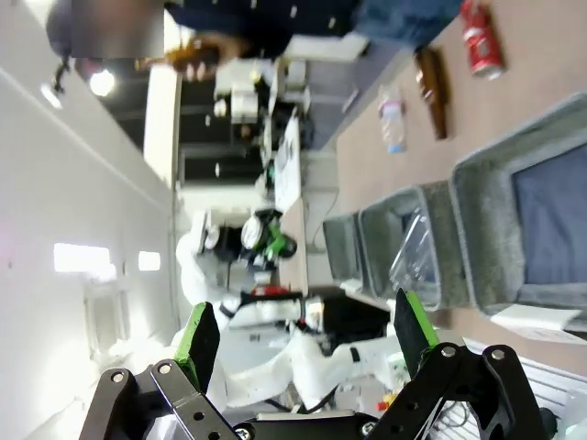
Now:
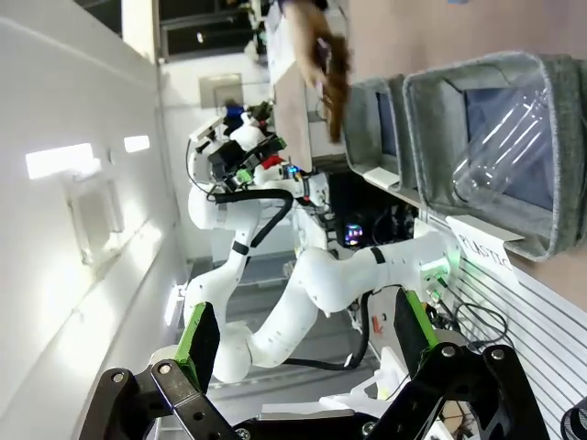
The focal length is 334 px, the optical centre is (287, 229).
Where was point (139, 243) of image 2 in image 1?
[142, 353]
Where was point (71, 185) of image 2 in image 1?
[89, 287]
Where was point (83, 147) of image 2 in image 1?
[103, 250]
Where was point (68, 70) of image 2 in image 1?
[96, 180]
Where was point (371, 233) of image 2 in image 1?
hidden
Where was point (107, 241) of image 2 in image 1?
[114, 345]
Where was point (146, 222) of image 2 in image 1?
[150, 336]
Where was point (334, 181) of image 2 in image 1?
[327, 304]
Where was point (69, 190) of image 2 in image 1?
[86, 290]
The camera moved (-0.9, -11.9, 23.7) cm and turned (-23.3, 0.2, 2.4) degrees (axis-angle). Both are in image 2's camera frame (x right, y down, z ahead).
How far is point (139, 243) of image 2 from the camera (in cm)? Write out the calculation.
Same point in image 1: (142, 353)
Lens distortion: too large to triangulate
Depth by eye ~ 325.3 cm
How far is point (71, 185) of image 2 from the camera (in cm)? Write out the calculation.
Same point in image 1: (89, 287)
Lens distortion: too large to triangulate
Depth by eye ~ 222.2 cm
